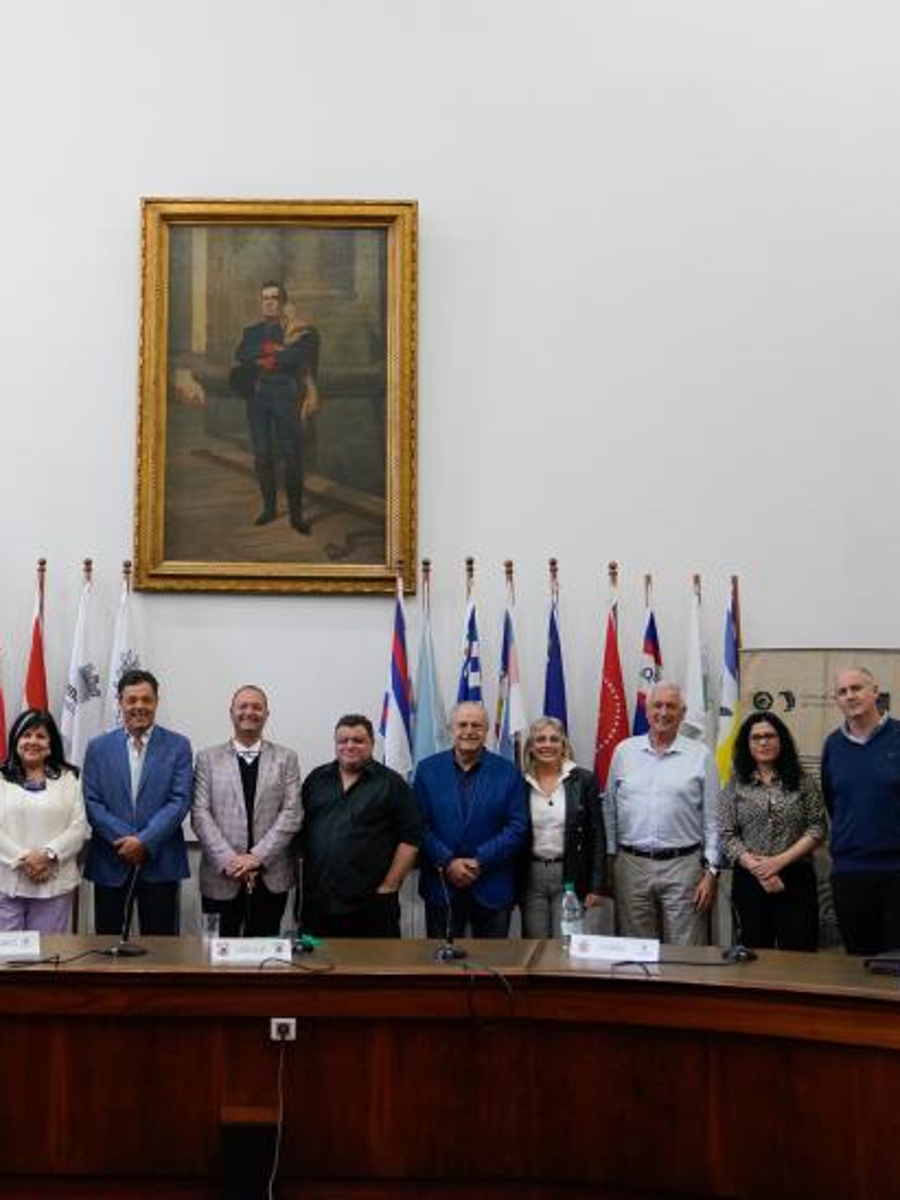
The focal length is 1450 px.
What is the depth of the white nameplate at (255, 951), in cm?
387.9
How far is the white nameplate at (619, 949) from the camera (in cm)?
392.4
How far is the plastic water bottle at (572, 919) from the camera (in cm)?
423.0
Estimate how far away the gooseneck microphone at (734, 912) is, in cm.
398.6
